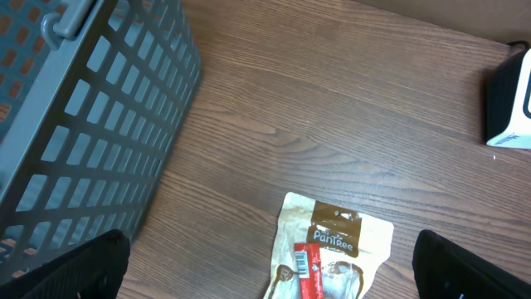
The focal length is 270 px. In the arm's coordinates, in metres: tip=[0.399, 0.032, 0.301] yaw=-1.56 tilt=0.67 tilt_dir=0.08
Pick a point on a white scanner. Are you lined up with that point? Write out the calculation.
White scanner: at (510, 103)
Spot straight below the gripper: (276, 216)
Offset right in the picture ≈ 0.299 m
Offset up in the picture ≈ 0.143 m
Picture right, in the arm's axes = (cos(yaw), sin(yaw)) = (cos(-1.56), sin(-1.56)) = (0.011, -1.000)
Picture up, in the arm's axes = (-sin(yaw), cos(yaw)) = (1.000, 0.011)
Move = offset right × picture right + offset up × picture up = 0.299 × (0.011, -1.000) + 0.143 × (1.000, 0.011) = (0.146, -0.297) m
Target = tip + move = (0.399, 0.032) + (0.146, -0.297) = (0.545, -0.265) m
Length of the move = √(0.146² + (-0.297)²) = 0.331 m
Lined up (within 0.02 m)? 0.331 ≥ 0.02, so no
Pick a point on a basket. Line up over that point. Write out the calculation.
Basket: at (92, 109)
Spot straight below the gripper: (276, 216)
Offset right in the picture ≈ -0.143 m
Offset up in the picture ≈ 0.089 m
Picture right, in the arm's axes = (cos(yaw), sin(yaw)) = (cos(-1.56), sin(-1.56)) = (0.011, -1.000)
Picture up, in the arm's axes = (-sin(yaw), cos(yaw)) = (1.000, 0.011)
Move = offset right × picture right + offset up × picture up = -0.143 × (0.011, -1.000) + 0.089 × (1.000, 0.011) = (0.087, 0.144) m
Target = tip + move = (0.399, 0.032) + (0.087, 0.144) = (0.486, 0.176) m
Length of the move = √(0.087² + 0.144²) = 0.168 m
Lined up to begin with (within 0.02 m)? 0.168 ≥ 0.02, so no
